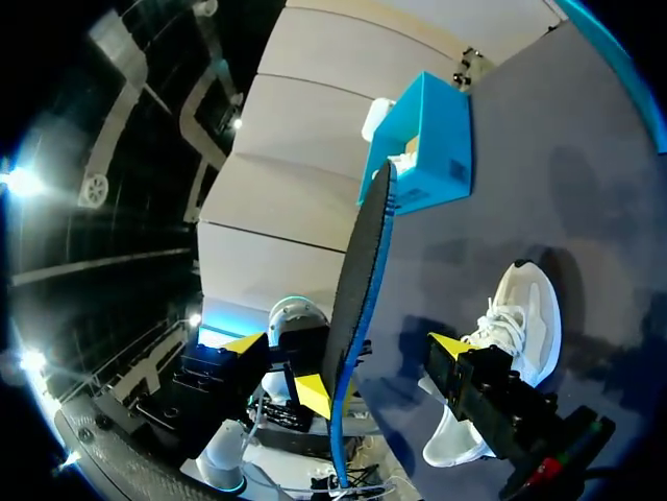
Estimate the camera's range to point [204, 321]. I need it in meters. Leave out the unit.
1.716
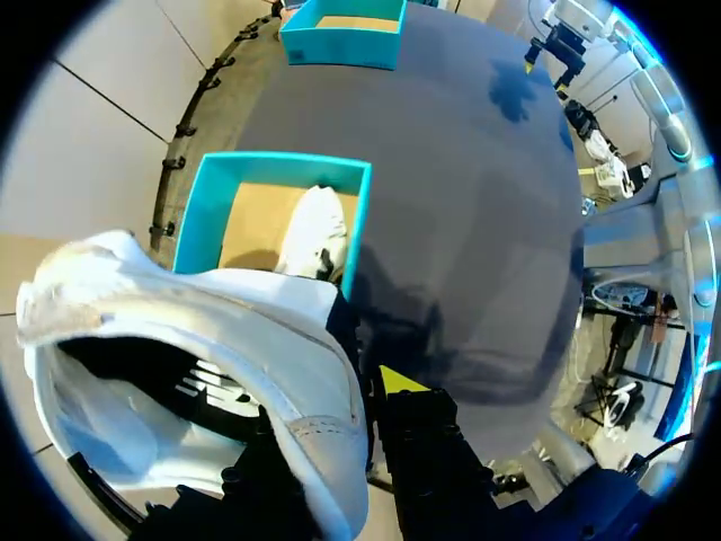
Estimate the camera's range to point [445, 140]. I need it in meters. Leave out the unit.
0.460
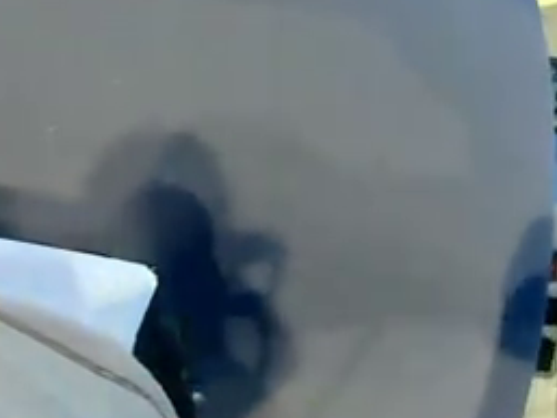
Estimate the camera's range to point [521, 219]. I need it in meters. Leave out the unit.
0.417
